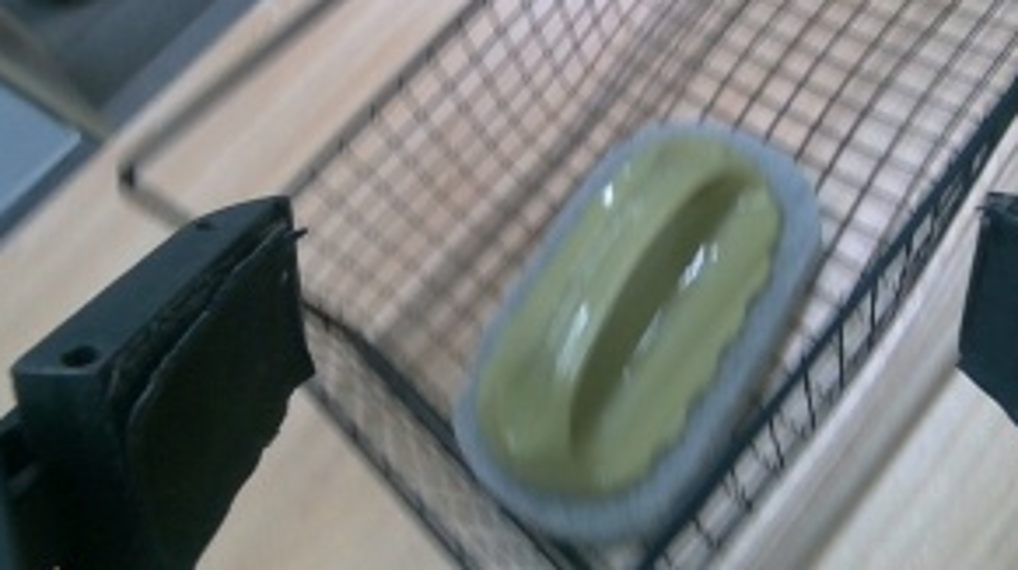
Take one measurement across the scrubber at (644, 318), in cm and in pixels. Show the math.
True span ≈ 13.5 cm
Endpoints: (525, 521), (752, 136)
Span in the image = √((752 - 525)² + (521 - 136)²) = 447 px
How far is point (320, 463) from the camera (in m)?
0.264
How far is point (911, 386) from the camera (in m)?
0.217
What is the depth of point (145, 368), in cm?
6.1
